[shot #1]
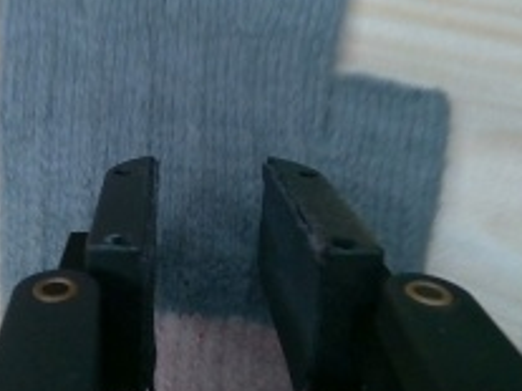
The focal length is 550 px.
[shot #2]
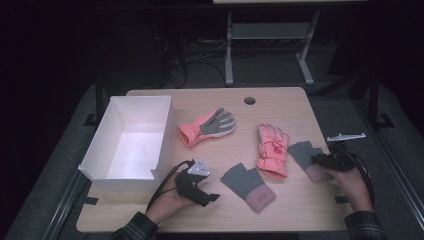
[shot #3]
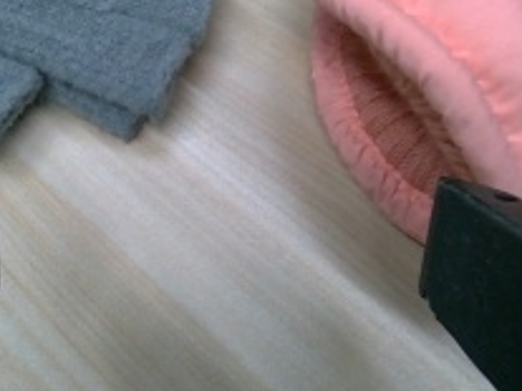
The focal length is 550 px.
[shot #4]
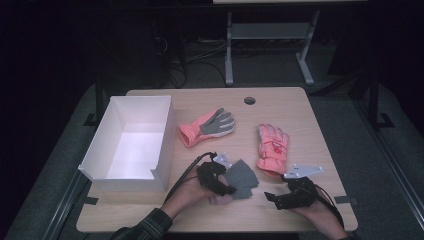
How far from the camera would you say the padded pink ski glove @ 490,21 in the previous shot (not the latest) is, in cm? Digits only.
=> 10.7
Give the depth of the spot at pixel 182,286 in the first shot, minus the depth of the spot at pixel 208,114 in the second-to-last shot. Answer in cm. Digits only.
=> -4.2
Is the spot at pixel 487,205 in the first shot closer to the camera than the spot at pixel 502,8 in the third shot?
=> no
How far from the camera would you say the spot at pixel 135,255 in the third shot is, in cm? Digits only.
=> 13.2
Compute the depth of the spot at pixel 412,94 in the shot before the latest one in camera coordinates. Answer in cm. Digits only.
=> 11.7
